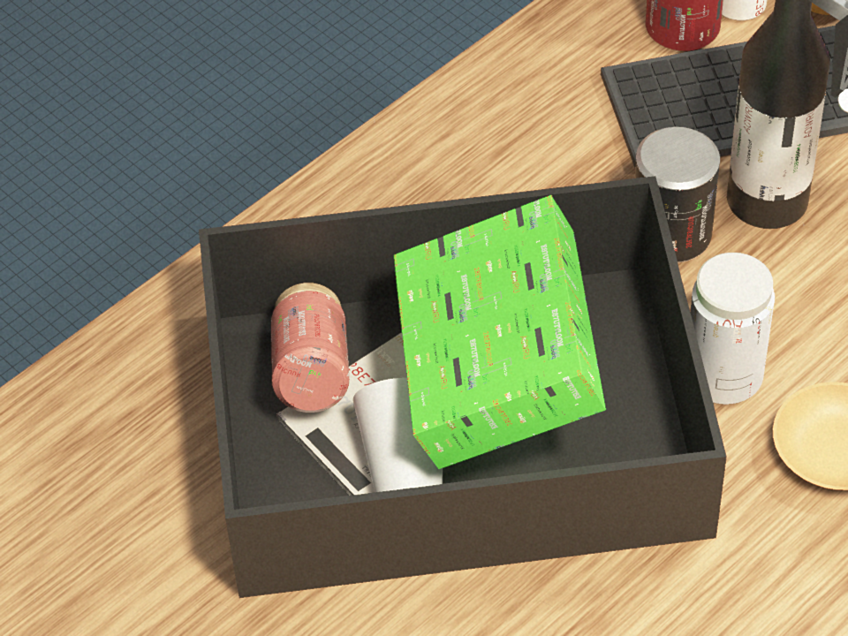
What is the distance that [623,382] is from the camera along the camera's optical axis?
2.078 metres

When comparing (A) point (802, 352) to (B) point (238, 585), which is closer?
(B) point (238, 585)

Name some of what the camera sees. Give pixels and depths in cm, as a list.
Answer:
- jar (733, 323): 197.1 cm
- box (496, 333): 191.9 cm

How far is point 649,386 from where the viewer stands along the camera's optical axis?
2075mm

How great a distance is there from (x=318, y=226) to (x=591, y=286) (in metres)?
0.265

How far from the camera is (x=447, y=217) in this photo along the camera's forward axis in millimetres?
2066

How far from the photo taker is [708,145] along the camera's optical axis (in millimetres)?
2103

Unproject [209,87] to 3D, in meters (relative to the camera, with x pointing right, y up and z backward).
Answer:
(-0.313, 0.337, -3.463)

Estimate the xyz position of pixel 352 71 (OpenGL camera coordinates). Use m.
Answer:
(-0.104, 0.362, -3.474)

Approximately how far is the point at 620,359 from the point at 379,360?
0.698 ft

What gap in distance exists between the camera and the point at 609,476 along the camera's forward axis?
188.6cm

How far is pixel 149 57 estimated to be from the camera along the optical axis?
3503mm

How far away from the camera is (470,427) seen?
189.1 centimetres

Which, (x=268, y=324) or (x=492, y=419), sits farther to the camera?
(x=268, y=324)

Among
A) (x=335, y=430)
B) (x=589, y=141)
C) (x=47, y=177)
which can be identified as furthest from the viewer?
(x=47, y=177)

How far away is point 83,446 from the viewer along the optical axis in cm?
205.6

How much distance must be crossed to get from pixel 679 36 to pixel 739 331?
1.425ft

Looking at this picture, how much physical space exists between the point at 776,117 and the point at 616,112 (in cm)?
23.7
